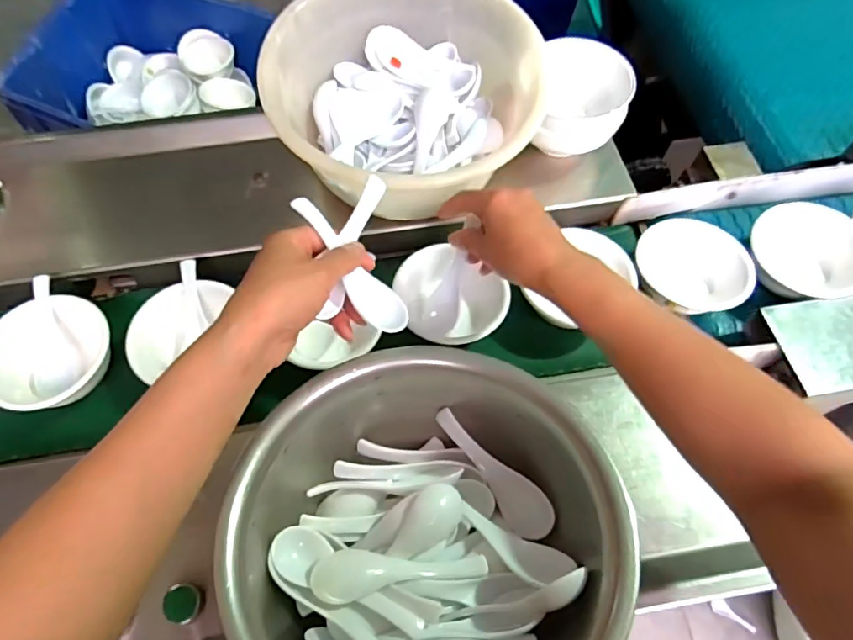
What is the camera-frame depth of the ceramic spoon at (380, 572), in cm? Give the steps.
Opposite edges: (312, 593), (485, 558)
Real size across the view ≈ 12.1 cm
Apparent size = sqrt((485 - 312)^2 + (593 - 558)^2) = 177 px
Focal length ≈ 510 px
Depth = focal length * real size / apparent size = 510 * 12.1 / 177 = 34.9 cm
